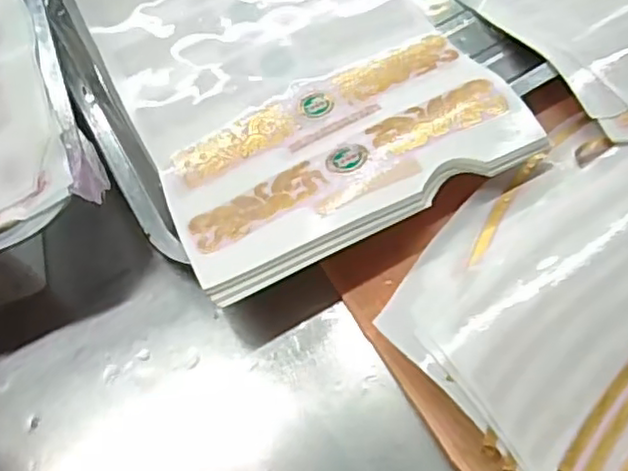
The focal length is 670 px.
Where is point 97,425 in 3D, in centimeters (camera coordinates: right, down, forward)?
(-10.4, 9.1, 32.4)

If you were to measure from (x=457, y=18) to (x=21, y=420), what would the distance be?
0.330m

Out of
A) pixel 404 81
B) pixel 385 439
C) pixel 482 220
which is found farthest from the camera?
pixel 404 81

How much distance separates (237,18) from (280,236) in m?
0.179

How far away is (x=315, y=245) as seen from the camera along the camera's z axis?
1.036 feet

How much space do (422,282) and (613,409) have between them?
0.318ft

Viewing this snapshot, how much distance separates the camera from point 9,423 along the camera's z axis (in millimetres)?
330

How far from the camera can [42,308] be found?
0.364 m

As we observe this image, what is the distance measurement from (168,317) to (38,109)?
0.123 meters

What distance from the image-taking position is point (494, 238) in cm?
33.1

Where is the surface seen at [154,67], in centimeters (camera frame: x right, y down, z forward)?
(-9.8, -10.4, 40.9)

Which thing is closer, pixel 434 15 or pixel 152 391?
pixel 152 391

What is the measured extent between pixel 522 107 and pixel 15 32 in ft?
0.893

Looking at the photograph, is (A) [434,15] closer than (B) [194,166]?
No

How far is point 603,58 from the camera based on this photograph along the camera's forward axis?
359 millimetres

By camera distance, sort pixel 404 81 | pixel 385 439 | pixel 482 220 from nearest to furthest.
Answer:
pixel 385 439 → pixel 482 220 → pixel 404 81

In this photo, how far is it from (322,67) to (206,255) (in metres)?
0.147

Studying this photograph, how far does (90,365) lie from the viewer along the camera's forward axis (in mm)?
339

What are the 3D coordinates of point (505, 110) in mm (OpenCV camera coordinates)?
(99, -65, 346)

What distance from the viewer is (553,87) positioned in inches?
14.29

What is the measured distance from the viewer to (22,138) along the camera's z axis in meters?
0.325

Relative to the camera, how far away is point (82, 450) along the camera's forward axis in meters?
0.320

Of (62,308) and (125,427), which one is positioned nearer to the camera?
(125,427)
